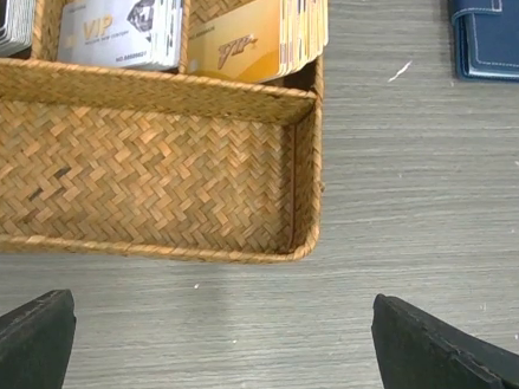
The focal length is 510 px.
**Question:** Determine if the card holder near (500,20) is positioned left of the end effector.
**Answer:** No.

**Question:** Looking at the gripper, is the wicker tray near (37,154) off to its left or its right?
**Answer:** Left.

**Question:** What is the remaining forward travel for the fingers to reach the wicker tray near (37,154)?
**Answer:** Approximately 18.2 cm.

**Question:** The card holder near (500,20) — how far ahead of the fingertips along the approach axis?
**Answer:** Approximately 28.1 cm.

